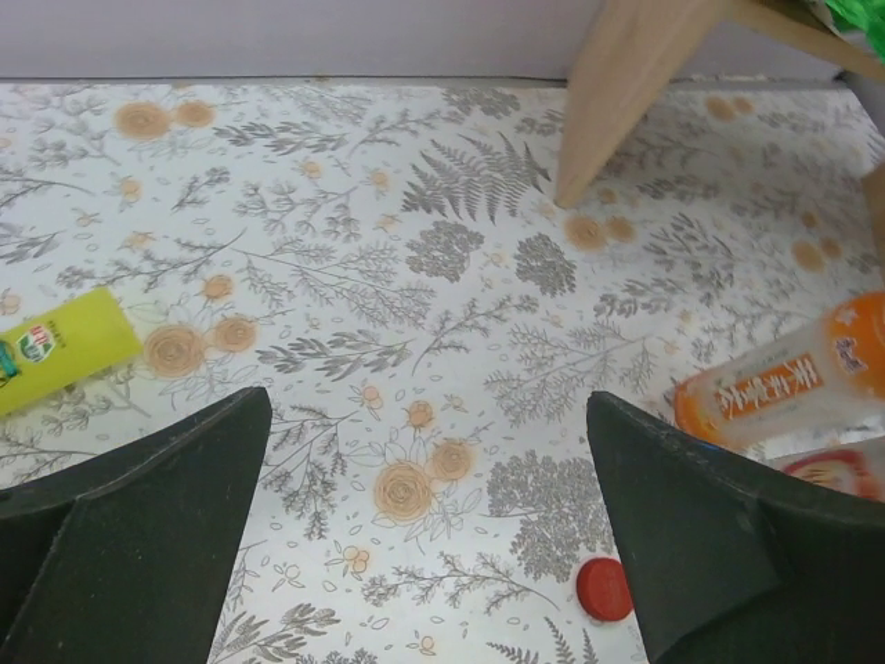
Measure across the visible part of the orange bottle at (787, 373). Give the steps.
Actual size: about 5.9 cm
Edges: (773, 342), (813, 426)
Size in pixels = sqrt((813 - 773)^2 + (426 - 342)^2) = 93 px
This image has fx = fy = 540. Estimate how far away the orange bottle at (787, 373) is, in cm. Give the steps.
Distance = focal length * actual size / size in pixels = 540 * 5.9 / 93 = 34.3 cm
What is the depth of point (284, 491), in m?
0.35
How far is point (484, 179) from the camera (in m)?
0.50
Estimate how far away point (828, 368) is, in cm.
31.0
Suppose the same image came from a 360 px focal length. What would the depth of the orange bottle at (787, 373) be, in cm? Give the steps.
Distance = focal length * actual size / size in pixels = 360 * 5.9 / 93 = 22.8 cm
